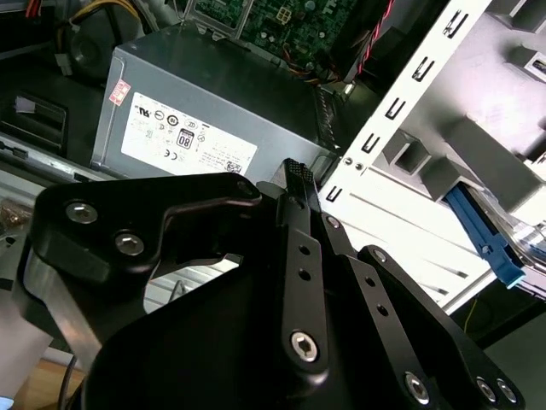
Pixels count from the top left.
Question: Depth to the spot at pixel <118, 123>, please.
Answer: ~20.3 centimeters

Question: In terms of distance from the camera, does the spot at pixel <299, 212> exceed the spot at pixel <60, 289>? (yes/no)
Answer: yes

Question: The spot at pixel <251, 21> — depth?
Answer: ~28.9 centimeters

